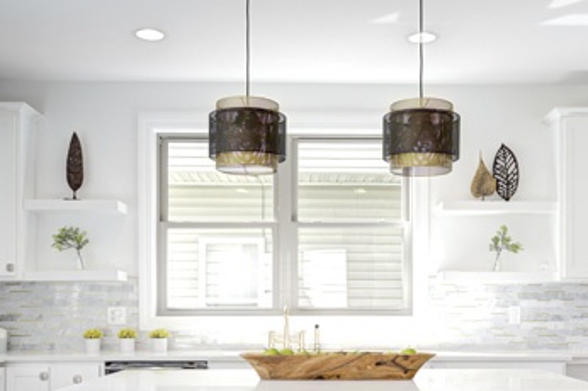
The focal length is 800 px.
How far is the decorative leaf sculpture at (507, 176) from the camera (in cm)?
516.8
